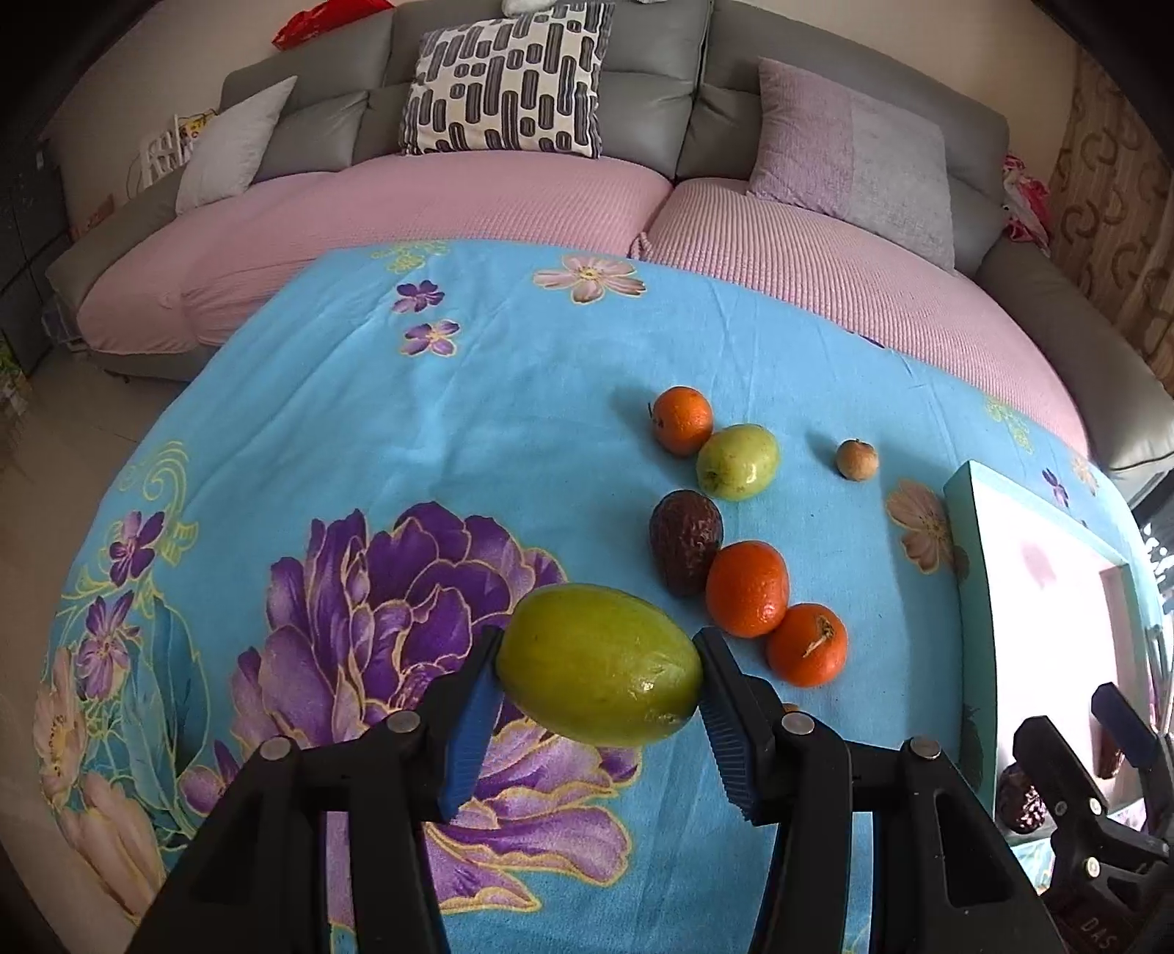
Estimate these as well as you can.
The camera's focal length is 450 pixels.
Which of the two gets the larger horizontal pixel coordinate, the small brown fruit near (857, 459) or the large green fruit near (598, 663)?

the small brown fruit

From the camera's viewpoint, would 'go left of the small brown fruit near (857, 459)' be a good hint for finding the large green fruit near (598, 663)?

yes

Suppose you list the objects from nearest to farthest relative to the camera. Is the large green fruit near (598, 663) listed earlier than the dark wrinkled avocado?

yes

